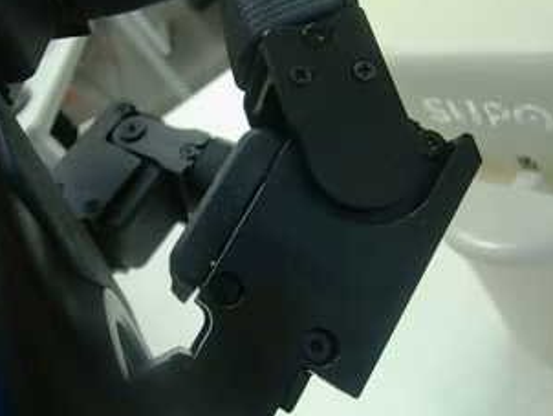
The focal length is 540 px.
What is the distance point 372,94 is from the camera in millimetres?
81

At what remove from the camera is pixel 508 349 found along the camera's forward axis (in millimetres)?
255

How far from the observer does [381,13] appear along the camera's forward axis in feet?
0.51

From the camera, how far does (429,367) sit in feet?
0.87

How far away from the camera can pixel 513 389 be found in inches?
9.53

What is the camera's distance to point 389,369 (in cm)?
27.6

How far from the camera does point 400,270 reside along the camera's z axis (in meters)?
0.08

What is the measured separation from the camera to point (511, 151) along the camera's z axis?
136mm

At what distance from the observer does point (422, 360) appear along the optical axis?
271 mm
